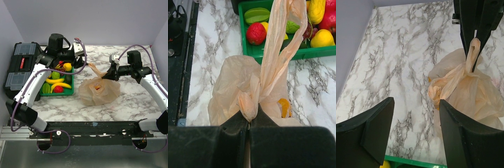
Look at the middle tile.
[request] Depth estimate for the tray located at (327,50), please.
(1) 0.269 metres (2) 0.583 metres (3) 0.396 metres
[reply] 3
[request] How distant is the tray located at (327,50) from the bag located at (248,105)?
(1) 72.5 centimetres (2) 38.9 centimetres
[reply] 2
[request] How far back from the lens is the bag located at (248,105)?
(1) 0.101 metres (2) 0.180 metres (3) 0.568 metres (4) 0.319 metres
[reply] 1
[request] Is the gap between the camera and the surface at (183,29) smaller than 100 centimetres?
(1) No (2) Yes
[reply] 2
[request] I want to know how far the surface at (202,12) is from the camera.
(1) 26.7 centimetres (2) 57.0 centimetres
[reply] 2
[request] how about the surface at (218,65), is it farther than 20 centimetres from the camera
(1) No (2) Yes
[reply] 2
